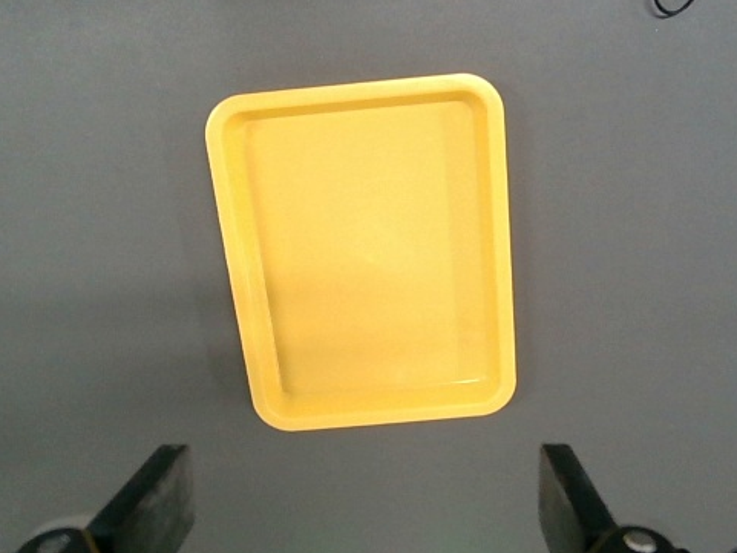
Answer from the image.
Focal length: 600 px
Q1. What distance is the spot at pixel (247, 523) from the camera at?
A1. Estimated at 26.9 inches.

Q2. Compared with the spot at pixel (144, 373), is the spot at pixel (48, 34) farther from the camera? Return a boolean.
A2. false

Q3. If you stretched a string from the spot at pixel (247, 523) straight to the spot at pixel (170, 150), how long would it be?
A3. About 16.5 inches, straight-line.

